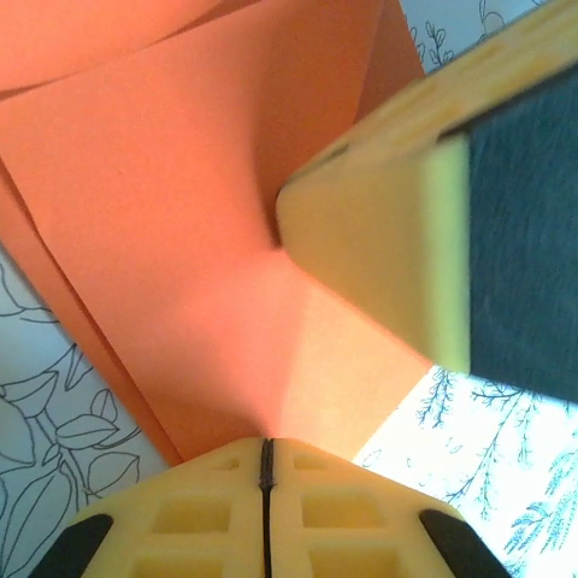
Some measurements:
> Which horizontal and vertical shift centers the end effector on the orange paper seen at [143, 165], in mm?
Move the gripper 20 millimetres to the left and 57 millimetres up.
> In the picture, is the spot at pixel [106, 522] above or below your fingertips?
In the picture, the spot at pixel [106, 522] is below the fingertips.
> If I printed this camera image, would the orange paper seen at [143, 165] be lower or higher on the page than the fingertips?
In the camera image, the orange paper seen at [143, 165] appears higher than the fingertips.
